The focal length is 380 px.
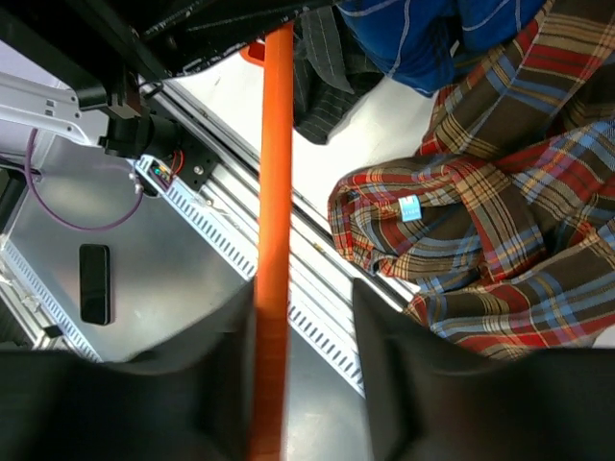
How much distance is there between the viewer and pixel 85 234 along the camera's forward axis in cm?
71.4

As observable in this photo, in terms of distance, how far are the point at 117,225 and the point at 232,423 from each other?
2.247 ft

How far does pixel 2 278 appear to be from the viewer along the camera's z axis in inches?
32.45

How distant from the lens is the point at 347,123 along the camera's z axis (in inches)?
19.83

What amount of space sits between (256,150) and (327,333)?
0.938ft

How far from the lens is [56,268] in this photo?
2.463 feet

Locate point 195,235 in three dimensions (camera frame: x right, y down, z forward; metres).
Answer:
(-0.187, 0.002, 0.609)

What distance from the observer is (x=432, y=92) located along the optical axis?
337mm

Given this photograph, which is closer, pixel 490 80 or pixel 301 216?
pixel 490 80

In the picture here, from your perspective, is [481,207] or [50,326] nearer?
[481,207]

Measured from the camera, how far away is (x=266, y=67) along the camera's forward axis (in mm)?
130

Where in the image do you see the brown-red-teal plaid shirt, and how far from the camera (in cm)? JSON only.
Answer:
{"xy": [500, 221], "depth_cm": 29.9}

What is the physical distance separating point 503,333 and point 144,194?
57.8 cm

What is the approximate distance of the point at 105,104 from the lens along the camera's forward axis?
0.397 ft

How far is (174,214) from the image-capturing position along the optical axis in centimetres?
62.5

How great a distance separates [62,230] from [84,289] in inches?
5.04

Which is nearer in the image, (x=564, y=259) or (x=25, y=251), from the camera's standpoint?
(x=564, y=259)

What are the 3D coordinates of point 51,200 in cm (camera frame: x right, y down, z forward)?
(-52.4, -6.9, 75.0)
